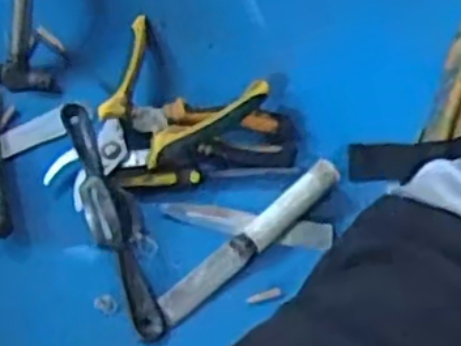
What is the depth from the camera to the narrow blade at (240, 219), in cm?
68.2
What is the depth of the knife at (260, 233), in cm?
66.2
